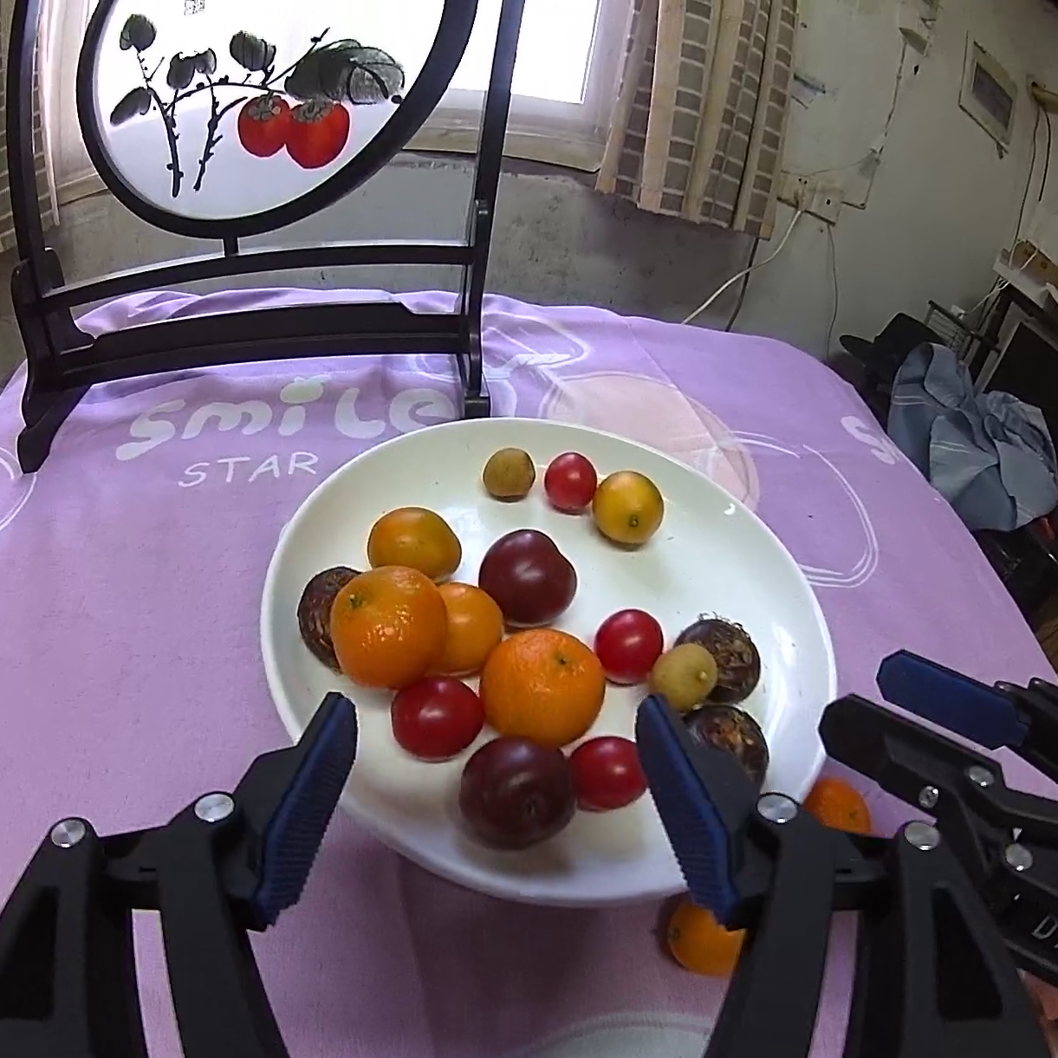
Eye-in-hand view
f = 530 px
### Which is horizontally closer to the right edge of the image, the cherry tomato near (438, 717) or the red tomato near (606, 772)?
the red tomato

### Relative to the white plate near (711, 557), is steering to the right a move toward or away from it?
toward

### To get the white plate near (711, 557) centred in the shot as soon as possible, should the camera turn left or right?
right

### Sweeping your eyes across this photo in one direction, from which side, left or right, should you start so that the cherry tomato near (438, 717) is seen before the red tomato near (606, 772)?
left

